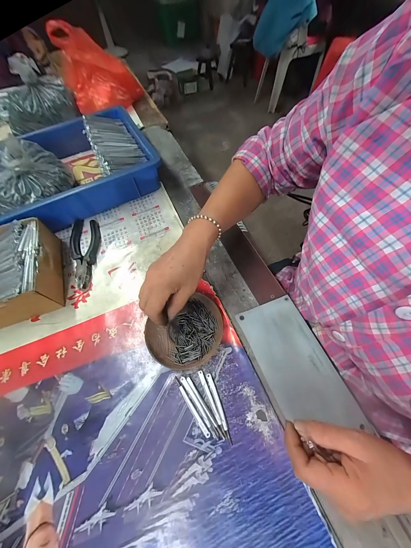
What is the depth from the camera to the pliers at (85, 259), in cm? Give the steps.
Edge pixels: (82, 219), (82, 290)
Physical size across the view: about 14.1 cm
Apparent size = 290 - 219 = 71 px
Focal length: about 210 px
Depth = focal length * physical size / apparent size = 210 * 14.1 / 71 = 41.7 cm
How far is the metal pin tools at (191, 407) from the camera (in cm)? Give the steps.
Edge pixels: (175, 377), (209, 437)
Physical size across the view: about 9.6 cm
Apparent size = sqrt((209 - 175)^2 + (437 - 377)^2) = 69 px
Depth = focal length * physical size / apparent size = 210 * 9.6 / 69 = 29.2 cm
